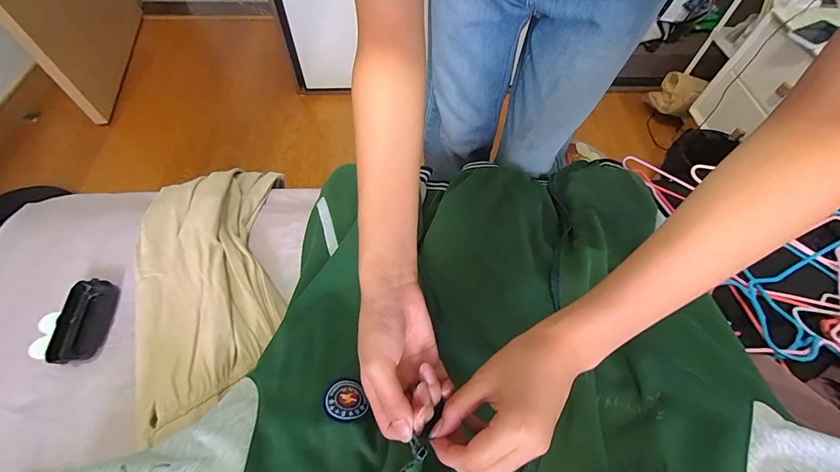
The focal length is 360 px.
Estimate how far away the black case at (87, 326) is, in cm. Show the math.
Edges: (96, 278), (66, 363)
Physical size ≈ 12.4 cm
Size in the image = √((96 − 66)² + (363 − 278)²) = 90 px
Depth = focal length × physical size ÷ size in the image = 360 × 12.4 ÷ 90 = 49.6 cm
